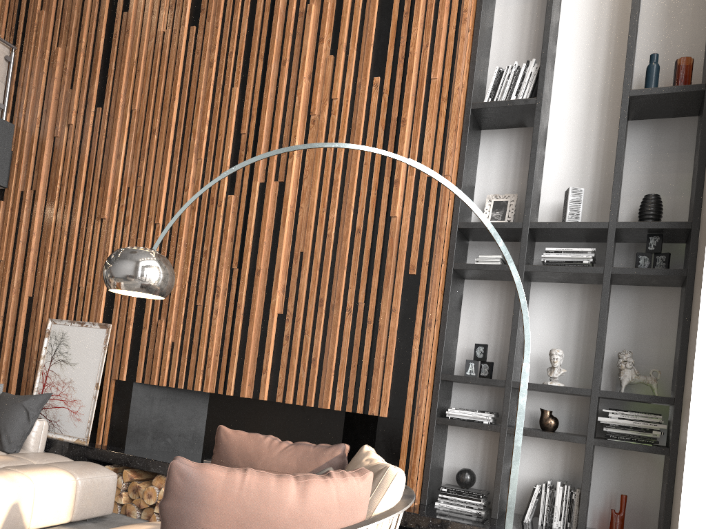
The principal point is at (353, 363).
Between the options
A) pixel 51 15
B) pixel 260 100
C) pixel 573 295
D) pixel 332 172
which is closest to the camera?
pixel 573 295

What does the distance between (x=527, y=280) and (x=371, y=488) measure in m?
2.21

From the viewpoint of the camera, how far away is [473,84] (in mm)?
4075

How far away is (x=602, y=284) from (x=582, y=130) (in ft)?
3.91

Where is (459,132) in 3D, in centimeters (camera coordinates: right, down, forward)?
(71, -154, 404)

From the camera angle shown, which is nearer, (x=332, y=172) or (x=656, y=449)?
(x=656, y=449)

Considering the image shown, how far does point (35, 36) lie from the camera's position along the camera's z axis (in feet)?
18.6

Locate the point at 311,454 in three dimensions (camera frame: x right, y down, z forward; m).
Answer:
(-0.21, 0.47, 3.09)

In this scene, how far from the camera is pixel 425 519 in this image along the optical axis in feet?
11.9

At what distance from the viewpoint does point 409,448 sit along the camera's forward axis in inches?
153

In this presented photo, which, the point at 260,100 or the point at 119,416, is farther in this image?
the point at 119,416

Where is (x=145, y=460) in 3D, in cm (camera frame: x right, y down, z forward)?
(-156, 74, 454)

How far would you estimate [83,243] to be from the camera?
5.22 metres

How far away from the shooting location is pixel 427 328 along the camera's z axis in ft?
12.8

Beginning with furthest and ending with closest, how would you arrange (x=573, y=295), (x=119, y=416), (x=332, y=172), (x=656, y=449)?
(x=119, y=416) > (x=332, y=172) > (x=573, y=295) > (x=656, y=449)

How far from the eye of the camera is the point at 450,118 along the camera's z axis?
396cm

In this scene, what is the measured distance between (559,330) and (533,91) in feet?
5.21

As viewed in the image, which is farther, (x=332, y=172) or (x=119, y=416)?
(x=119, y=416)

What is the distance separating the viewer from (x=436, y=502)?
4024 mm

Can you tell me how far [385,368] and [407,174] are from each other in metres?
1.31

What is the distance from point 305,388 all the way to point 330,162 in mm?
1611

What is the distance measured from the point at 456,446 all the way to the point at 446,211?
162 centimetres

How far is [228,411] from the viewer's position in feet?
16.5
